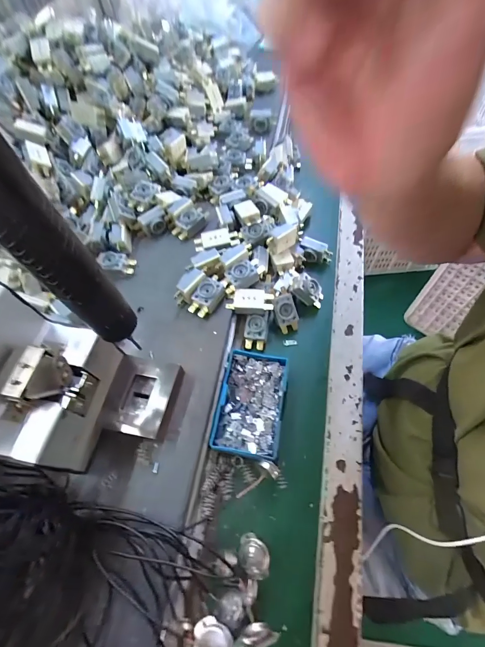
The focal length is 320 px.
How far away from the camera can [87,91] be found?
533 mm

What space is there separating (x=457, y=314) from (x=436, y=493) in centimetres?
89.5

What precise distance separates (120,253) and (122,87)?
298mm

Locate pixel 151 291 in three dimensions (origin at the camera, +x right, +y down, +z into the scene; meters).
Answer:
(-0.120, -0.043, 0.428)

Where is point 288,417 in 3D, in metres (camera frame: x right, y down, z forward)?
(0.053, 0.110, 0.368)

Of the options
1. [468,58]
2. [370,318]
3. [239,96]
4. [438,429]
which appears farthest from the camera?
[370,318]

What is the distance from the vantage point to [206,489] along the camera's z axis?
0.33 meters

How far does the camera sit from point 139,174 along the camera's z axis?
49.0 cm

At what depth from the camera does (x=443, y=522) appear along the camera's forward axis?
0.30 metres

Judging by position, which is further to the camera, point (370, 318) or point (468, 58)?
point (370, 318)

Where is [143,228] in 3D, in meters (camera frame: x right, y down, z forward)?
(-0.144, -0.138, 0.470)

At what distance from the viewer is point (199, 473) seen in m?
0.33

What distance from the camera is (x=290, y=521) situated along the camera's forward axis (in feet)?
1.04

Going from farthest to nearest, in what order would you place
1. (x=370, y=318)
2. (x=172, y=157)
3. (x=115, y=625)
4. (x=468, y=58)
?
(x=370, y=318) > (x=172, y=157) > (x=115, y=625) > (x=468, y=58)

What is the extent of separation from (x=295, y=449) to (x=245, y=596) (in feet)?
0.45

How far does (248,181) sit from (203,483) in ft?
1.36

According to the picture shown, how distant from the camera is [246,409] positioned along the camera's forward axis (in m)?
0.37

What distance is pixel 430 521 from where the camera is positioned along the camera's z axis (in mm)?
307

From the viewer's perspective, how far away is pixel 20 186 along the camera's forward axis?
165mm

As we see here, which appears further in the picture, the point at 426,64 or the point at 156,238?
the point at 156,238

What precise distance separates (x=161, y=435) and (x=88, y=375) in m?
0.10

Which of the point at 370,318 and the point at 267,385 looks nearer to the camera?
the point at 267,385

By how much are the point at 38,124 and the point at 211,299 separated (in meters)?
0.40
